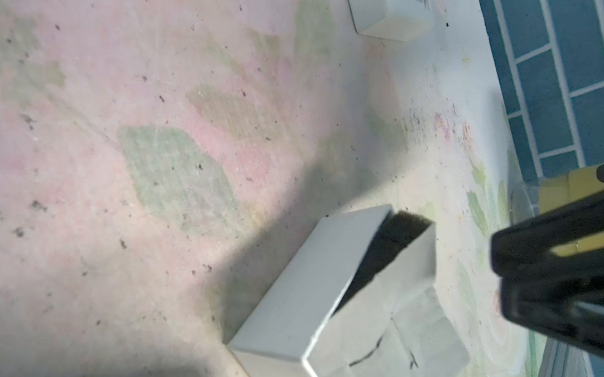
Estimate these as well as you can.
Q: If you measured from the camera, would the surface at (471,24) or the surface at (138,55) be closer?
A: That's the surface at (138,55).
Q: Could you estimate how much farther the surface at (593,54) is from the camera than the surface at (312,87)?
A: That's about 12.3 inches.
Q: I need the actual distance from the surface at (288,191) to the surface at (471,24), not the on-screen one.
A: About 14.6 inches apart.
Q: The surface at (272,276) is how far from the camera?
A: The surface at (272,276) sits about 4.7 inches away.
